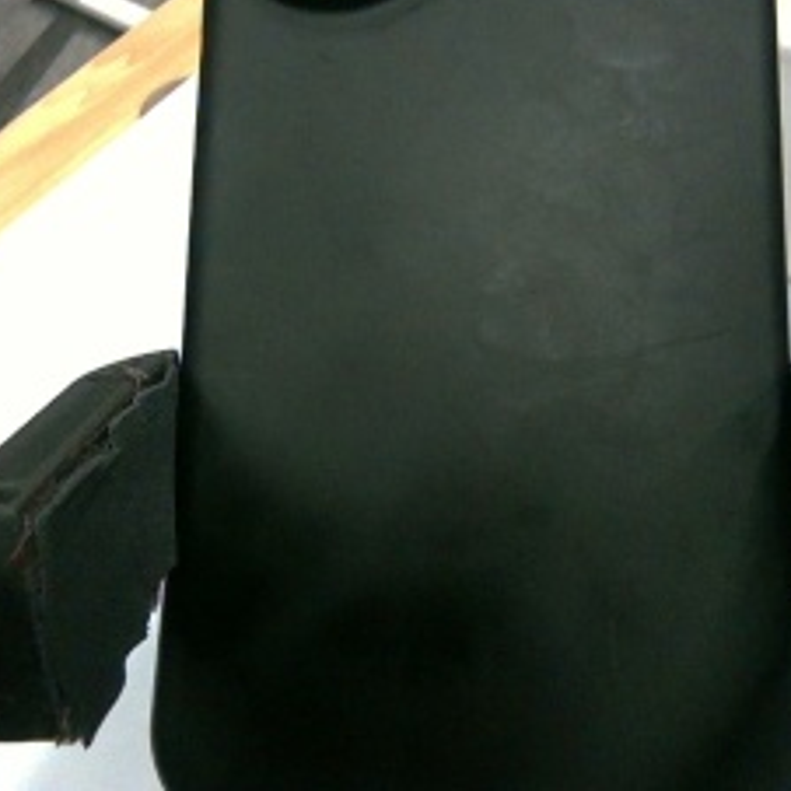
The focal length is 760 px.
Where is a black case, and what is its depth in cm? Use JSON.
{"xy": [484, 596], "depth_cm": 8.9}
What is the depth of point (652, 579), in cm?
8.8
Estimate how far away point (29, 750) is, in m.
0.226
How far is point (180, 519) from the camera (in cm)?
9.3
